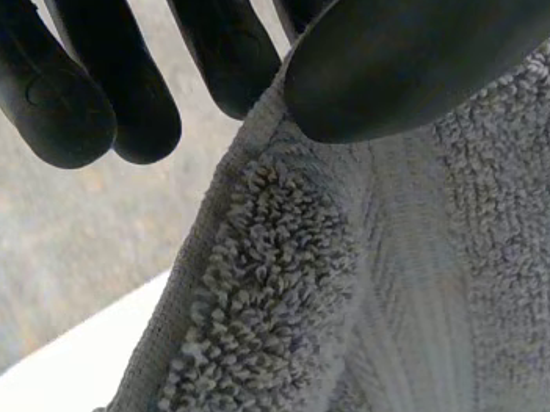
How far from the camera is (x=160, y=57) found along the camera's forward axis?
2.375 ft

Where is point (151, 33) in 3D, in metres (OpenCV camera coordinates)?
(-0.148, -0.206, 0.716)

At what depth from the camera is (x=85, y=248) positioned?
74.5cm

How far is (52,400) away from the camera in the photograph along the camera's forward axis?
2.033 feet

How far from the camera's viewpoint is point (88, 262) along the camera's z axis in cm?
75.0

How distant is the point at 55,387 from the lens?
0.641 meters

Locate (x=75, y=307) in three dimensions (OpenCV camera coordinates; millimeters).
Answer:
(-246, 125, 756)

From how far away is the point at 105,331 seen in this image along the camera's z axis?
2.312 ft

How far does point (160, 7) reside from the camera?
0.713 meters

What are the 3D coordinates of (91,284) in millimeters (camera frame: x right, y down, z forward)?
(-226, 96, 755)

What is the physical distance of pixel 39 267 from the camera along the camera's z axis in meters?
0.735

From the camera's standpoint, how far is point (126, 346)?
64.7cm
